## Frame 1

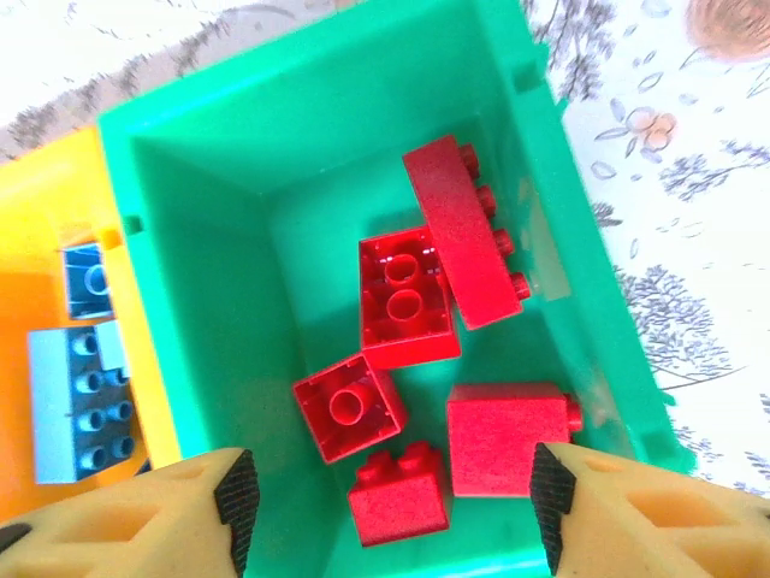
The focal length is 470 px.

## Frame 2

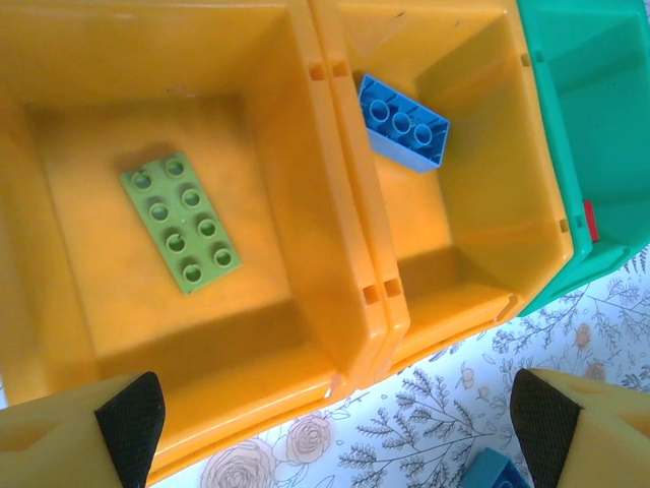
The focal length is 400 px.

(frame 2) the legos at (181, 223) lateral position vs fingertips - 0.073 m left
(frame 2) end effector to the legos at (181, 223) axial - 0.105 m
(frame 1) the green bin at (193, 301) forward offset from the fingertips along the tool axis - 0.055 m
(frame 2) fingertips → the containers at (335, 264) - 0.077 m
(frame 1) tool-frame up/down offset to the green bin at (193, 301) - 0.009 m up
